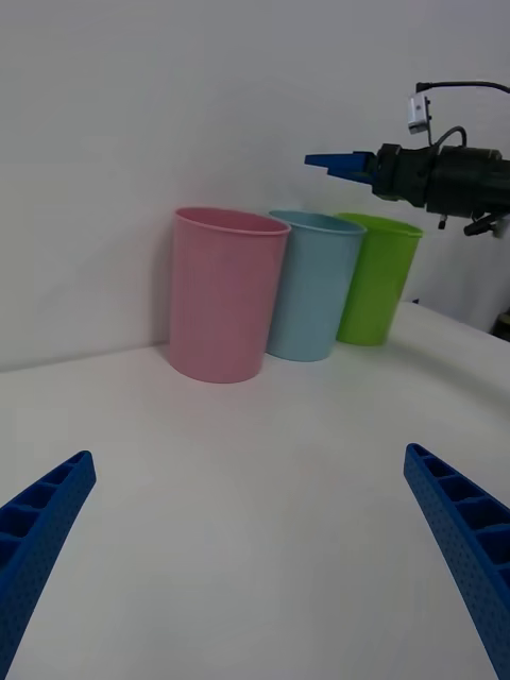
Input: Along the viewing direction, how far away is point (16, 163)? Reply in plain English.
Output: Looks like 44.1 centimeters.
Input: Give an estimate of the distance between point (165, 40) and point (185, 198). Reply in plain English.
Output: Roughly 17.5 centimeters in a straight line.
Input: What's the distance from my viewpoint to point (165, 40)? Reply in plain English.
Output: Close to 46.5 centimeters.
